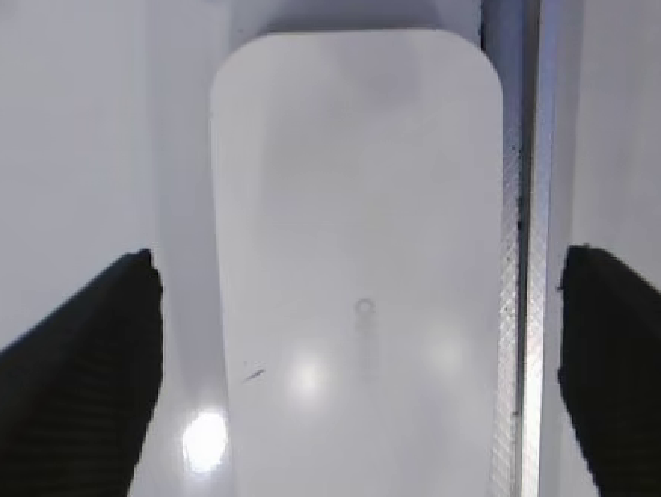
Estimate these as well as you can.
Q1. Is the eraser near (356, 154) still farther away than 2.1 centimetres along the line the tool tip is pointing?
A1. Yes.

